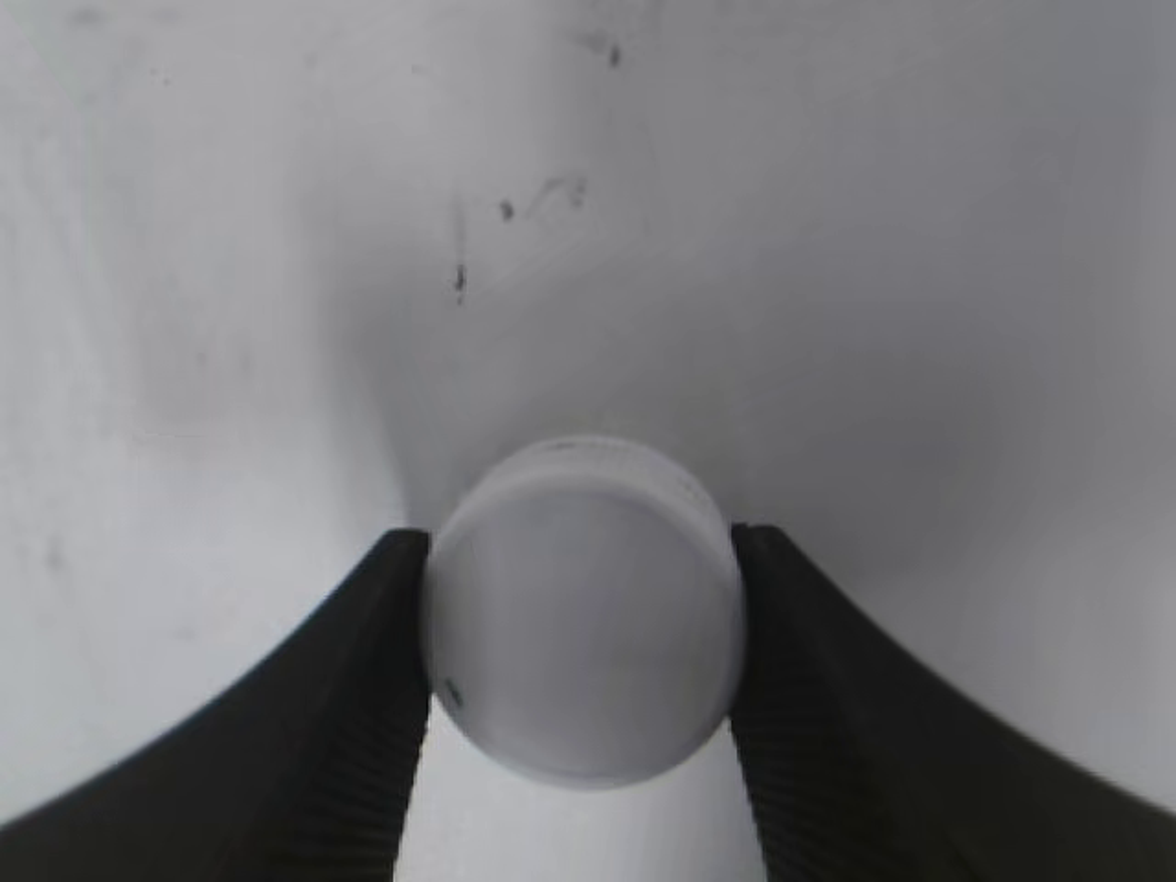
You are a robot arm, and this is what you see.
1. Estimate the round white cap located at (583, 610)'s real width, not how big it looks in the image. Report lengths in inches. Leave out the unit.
1.5
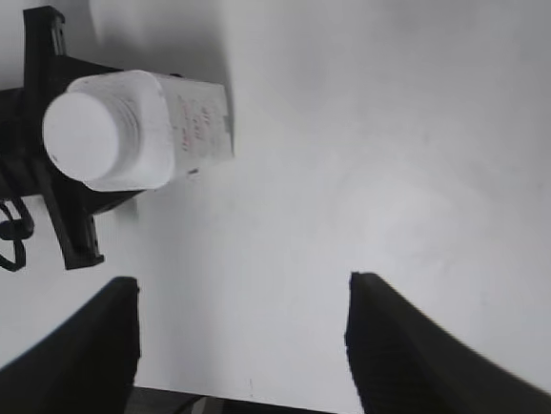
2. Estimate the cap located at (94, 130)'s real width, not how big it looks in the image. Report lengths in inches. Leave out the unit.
1.6
